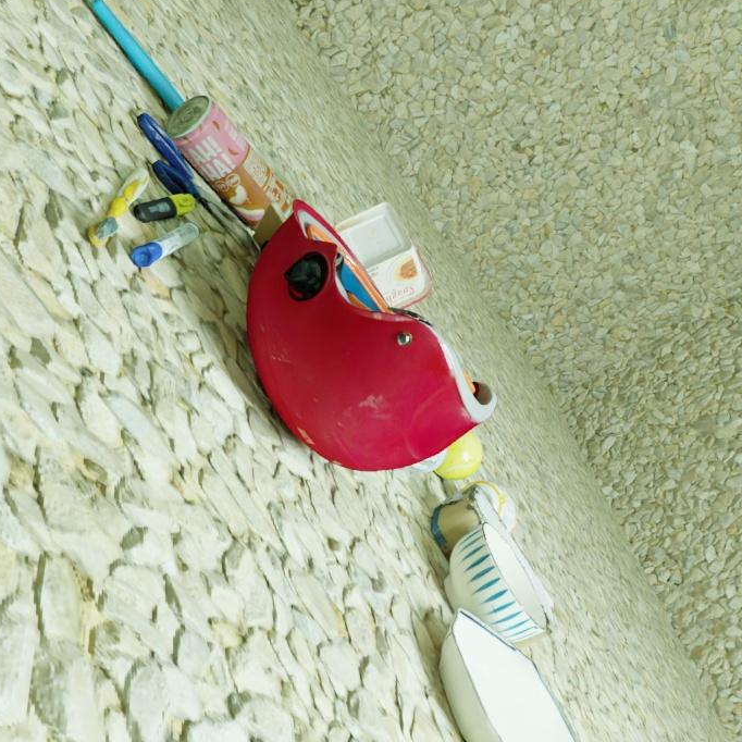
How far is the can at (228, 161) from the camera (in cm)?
101.0
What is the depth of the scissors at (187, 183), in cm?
94.1
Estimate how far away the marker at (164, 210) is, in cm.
82.1
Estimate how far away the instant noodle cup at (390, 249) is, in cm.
125.5
